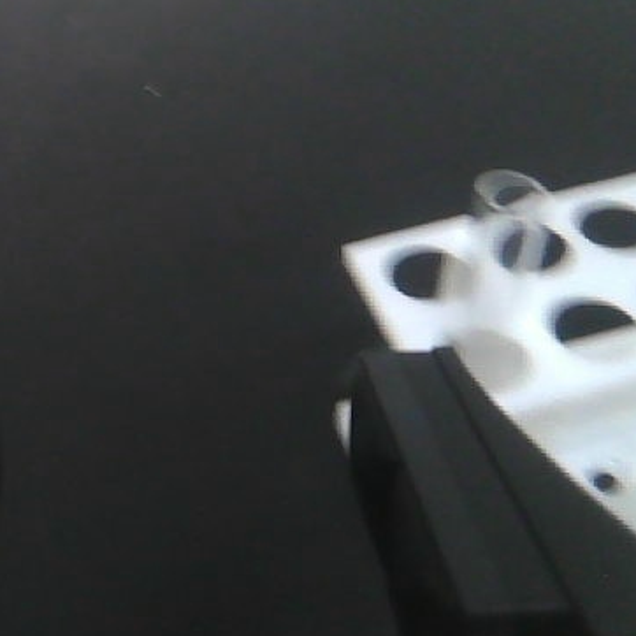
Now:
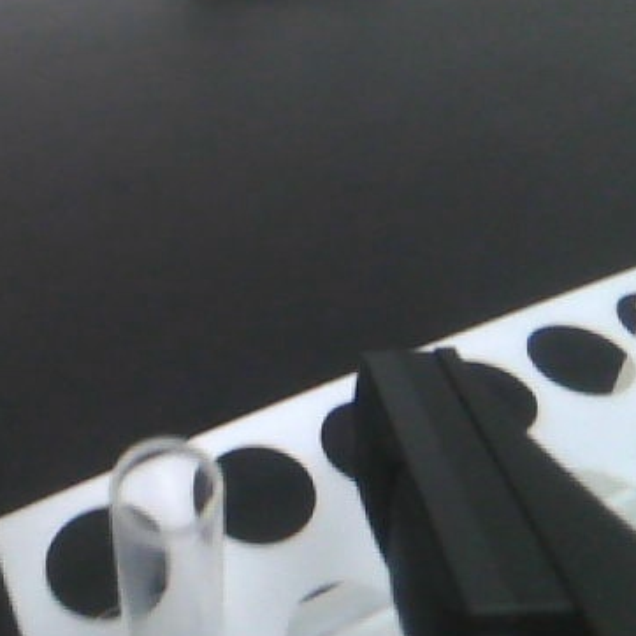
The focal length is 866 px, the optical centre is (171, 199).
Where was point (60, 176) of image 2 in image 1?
[326, 59]
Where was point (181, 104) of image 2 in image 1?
[432, 2]
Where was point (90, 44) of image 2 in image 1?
out of view
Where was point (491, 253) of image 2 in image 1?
out of view
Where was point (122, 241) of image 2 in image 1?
[382, 114]
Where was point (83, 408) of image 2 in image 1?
[357, 235]
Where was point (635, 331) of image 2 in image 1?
out of view
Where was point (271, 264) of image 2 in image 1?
[515, 141]
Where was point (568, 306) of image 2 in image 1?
out of view
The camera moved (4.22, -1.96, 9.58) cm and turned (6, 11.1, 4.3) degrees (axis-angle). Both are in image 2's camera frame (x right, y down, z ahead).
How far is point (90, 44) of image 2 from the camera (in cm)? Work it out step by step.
Match in image 1: out of view, so can't triangulate
Depth ≈ 57.3 cm
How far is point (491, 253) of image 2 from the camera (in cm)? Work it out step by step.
Match in image 1: out of view, so can't triangulate
Depth ≈ 38.4 cm
